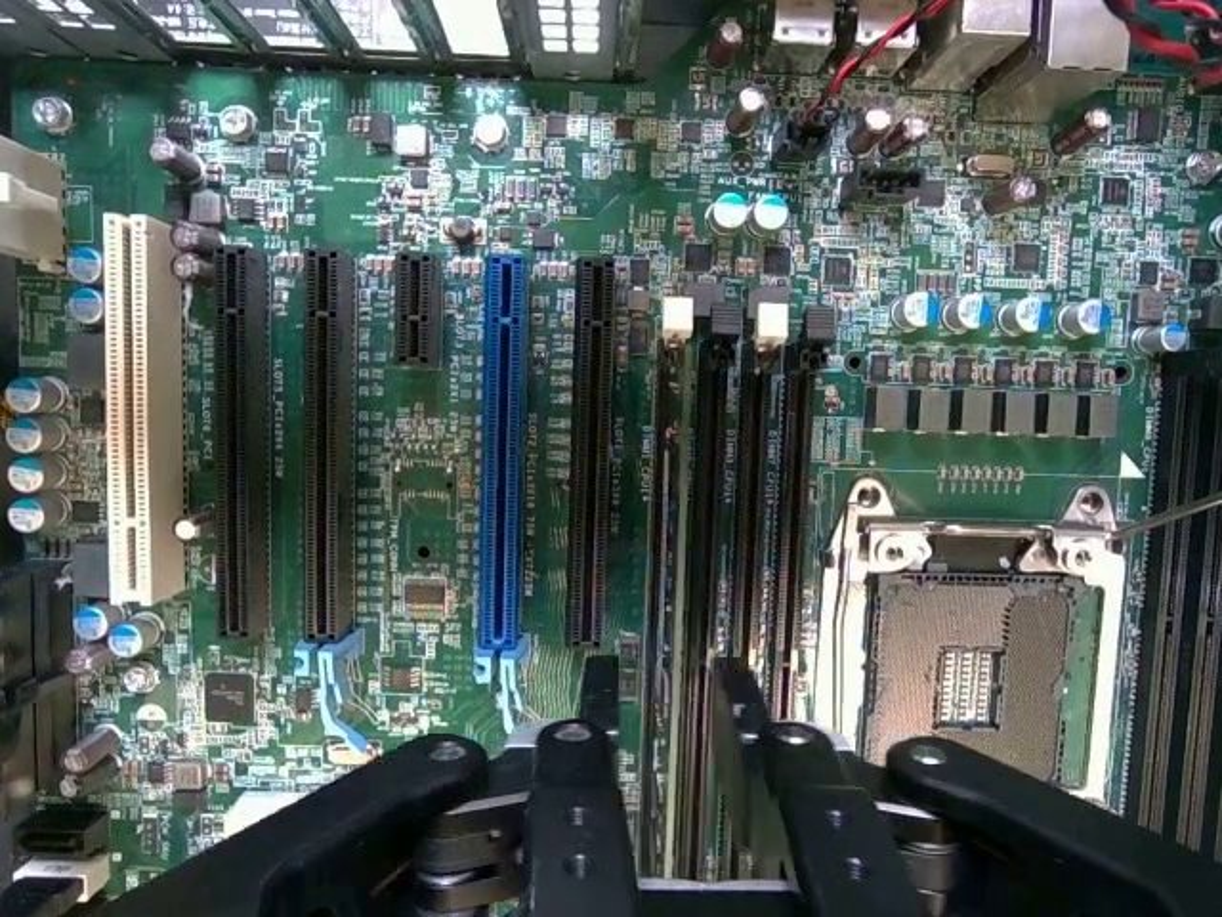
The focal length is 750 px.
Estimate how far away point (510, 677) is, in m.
0.170
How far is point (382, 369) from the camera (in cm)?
17.9
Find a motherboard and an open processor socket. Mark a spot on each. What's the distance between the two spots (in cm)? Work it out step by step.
Motherboard: at (440, 190), depth ≈ 17.6 cm
Open processor socket: at (972, 660), depth ≈ 18.6 cm
Gap across the image ≈ 17.3 cm
Depth gap = 18.6 - 17.6 = 1.0 cm
Distance = √(gap across the image² + depth gap²) = √(17.3² + 1.0²) = 17.3 cm
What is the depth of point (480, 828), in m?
0.096
